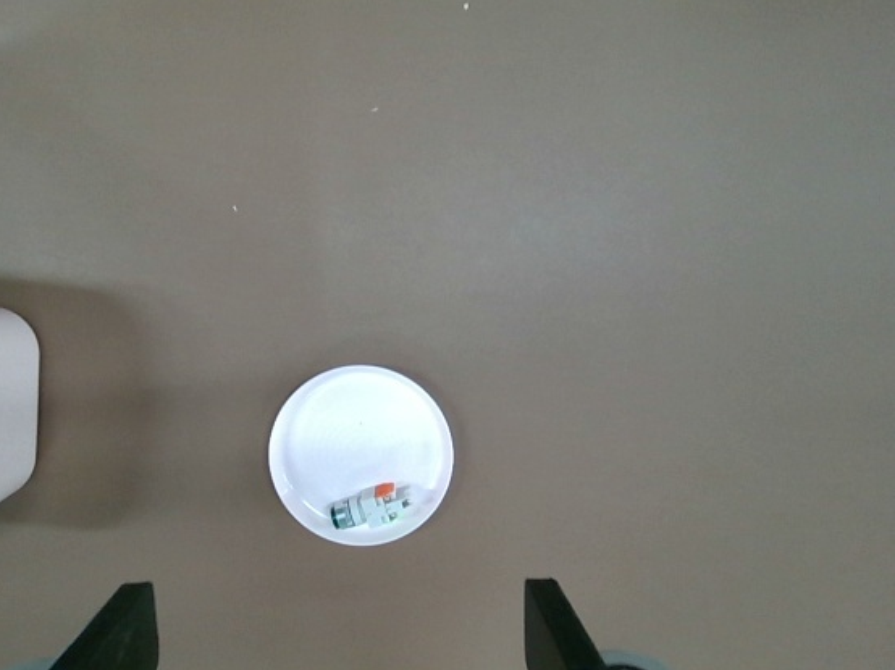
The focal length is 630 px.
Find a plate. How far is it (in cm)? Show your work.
Pixel: (357, 428)
Endpoints: (296, 391), (425, 520)
Span in pixels = √((425 - 296)² + (520 - 391)²) = 182 px
Physical span ≈ 18.3 cm
Distance from the camera = focal length · physical span / span in pixels = 630 · 18.3 / 182 = 63.3 cm
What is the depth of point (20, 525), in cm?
66.5
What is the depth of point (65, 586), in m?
0.670
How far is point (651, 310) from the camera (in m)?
0.617
